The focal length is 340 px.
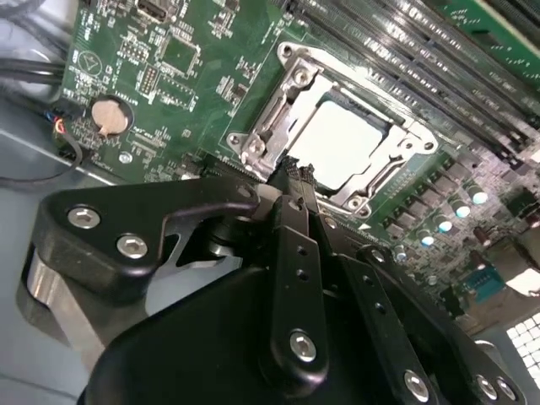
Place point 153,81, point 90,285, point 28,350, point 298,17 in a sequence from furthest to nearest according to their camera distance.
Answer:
point 153,81, point 298,17, point 28,350, point 90,285

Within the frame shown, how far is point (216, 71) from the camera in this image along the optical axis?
172 mm

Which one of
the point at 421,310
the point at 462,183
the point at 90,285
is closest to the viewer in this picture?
the point at 90,285

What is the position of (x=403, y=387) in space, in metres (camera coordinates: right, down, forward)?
(0.025, 0.035, 0.062)

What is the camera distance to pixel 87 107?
0.188 meters

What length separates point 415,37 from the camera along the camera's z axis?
0.154 meters

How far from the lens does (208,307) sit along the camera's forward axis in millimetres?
70

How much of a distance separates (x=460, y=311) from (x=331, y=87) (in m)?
0.181

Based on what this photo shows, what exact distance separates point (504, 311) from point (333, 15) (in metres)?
0.216

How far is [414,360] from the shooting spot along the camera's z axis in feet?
0.231

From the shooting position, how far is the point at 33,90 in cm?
20.0

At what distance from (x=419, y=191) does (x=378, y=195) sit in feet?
0.079

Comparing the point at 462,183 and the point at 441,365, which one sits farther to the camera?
the point at 462,183

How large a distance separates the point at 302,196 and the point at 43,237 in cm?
9.0

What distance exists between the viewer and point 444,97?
0.169 meters

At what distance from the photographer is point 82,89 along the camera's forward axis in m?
0.182

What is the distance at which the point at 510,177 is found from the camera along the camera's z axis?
0.193 metres

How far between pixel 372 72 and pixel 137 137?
0.135 m

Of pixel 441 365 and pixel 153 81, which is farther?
pixel 153 81

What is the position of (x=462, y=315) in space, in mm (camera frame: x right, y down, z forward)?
(134, 79, 229)

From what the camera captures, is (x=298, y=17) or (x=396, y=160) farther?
(x=396, y=160)

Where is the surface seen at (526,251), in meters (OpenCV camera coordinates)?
(0.162, 0.032, 0.208)

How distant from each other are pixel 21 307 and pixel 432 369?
104 millimetres
